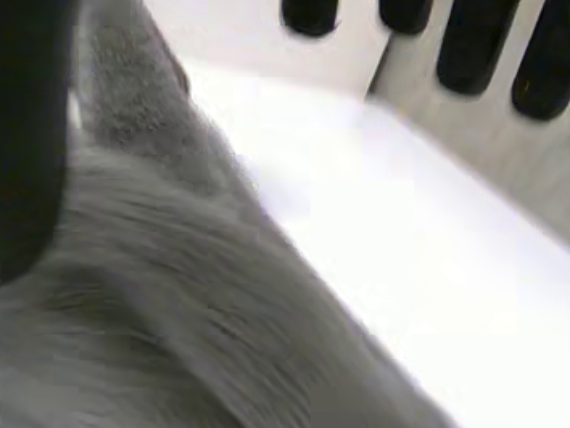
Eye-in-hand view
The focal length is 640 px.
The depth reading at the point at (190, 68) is 0.807 m.
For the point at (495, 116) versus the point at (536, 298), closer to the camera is the point at (536, 298).
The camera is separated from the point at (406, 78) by 0.933 m.
